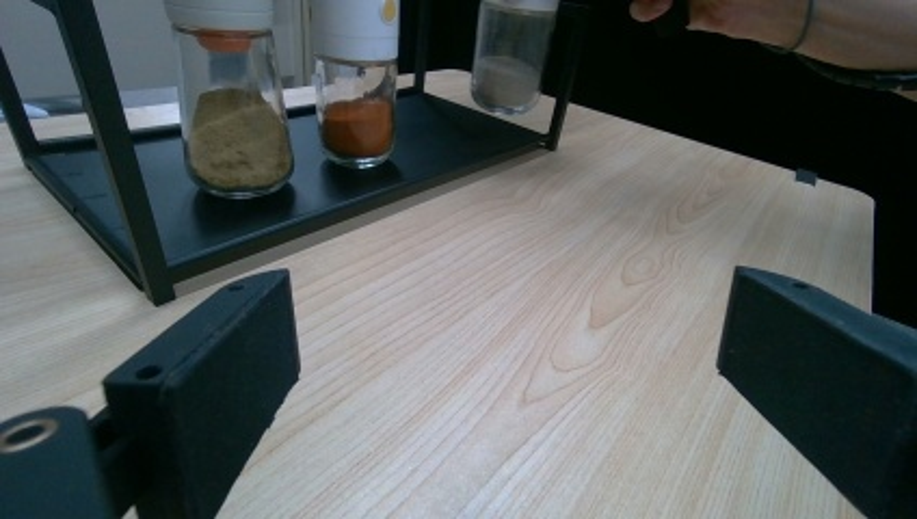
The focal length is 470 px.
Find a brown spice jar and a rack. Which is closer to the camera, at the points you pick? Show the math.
Brown spice jar: pixel (357, 124), depth ~ 39.1 cm
Rack: pixel (120, 195), depth ~ 22.6 cm
Comparison: 22.6 < 39.1
Closer to the camera: rack
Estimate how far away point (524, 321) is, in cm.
28.9
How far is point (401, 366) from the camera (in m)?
0.247
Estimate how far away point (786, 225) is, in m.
0.449
